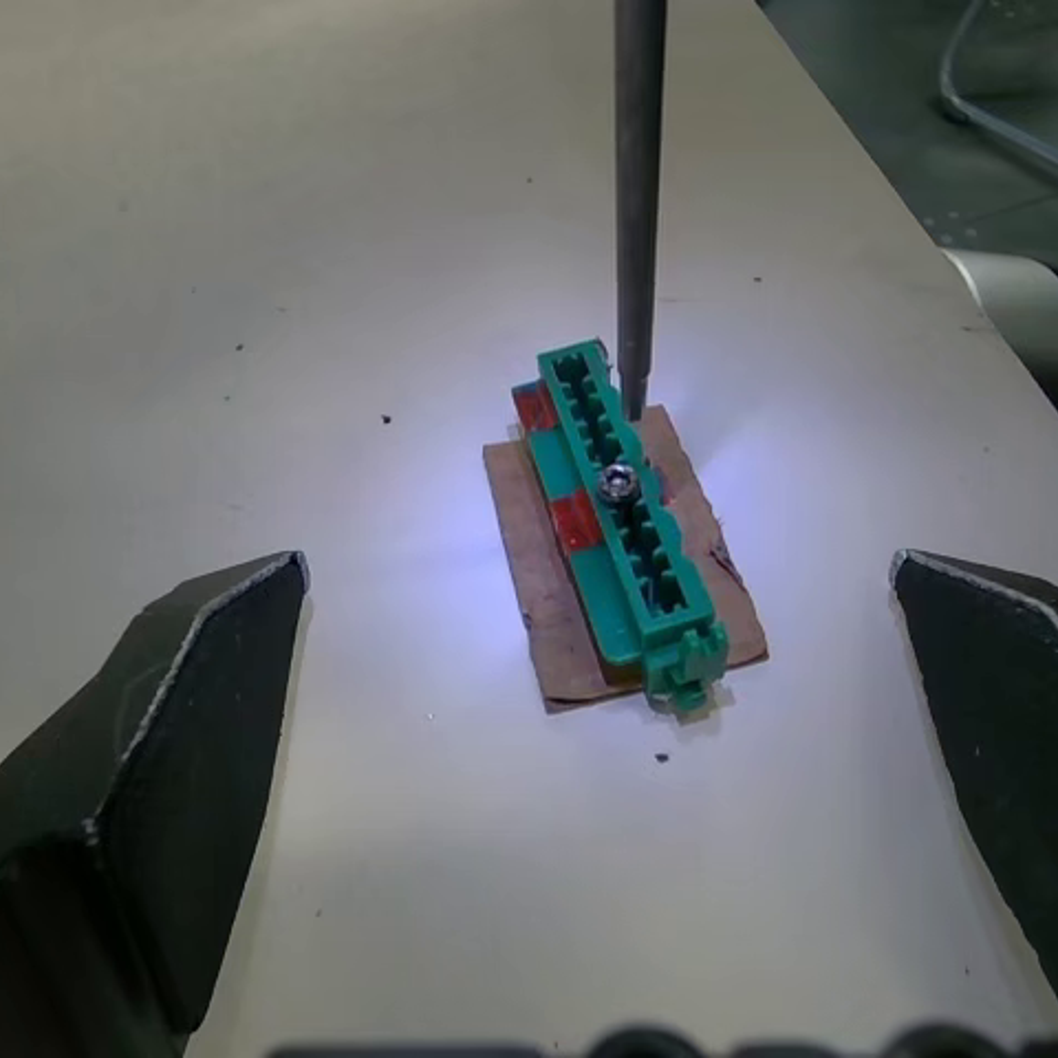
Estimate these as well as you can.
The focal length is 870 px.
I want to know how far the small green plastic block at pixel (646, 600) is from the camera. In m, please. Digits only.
0.102
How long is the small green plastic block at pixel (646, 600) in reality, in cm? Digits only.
5.1
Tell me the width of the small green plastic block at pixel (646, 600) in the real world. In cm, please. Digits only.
1.4
